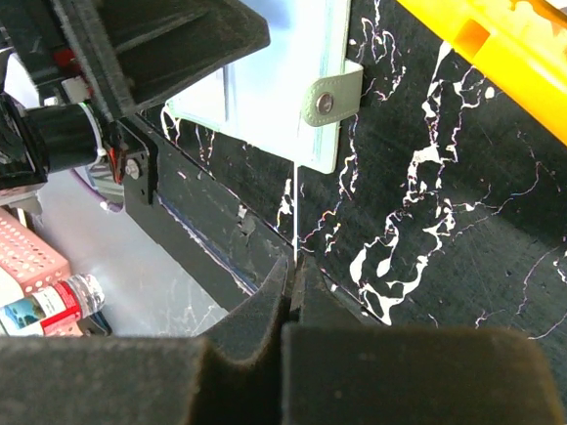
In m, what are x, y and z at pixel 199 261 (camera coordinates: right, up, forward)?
(-0.075, -0.044, 0.392)

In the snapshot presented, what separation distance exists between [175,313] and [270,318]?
415mm

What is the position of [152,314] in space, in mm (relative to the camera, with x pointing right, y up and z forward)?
(-160, -125, 534)

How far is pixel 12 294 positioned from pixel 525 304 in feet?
2.394

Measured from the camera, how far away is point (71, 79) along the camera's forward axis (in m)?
0.161

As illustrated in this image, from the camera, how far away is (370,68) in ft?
0.666

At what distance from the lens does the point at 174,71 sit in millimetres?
182

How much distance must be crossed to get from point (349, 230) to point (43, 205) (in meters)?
0.640

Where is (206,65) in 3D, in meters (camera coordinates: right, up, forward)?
(-0.033, 0.064, 0.188)

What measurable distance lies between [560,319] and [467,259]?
4.7 centimetres

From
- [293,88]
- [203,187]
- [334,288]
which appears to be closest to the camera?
[293,88]

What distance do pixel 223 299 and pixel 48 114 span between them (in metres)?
0.233

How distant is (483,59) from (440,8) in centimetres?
1.6

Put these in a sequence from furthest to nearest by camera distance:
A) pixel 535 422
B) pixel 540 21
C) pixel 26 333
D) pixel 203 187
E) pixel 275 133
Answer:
pixel 26 333 > pixel 203 187 > pixel 275 133 > pixel 540 21 > pixel 535 422

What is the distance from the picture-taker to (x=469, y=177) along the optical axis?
0.184 m

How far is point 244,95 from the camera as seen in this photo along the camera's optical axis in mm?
265

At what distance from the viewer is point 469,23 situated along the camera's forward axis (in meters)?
0.092

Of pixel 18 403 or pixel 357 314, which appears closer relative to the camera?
pixel 18 403

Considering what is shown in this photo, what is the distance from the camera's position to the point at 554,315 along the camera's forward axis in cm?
17.5

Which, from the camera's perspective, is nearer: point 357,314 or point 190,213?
point 357,314

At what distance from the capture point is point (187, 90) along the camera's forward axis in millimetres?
303

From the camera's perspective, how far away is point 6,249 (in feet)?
2.372
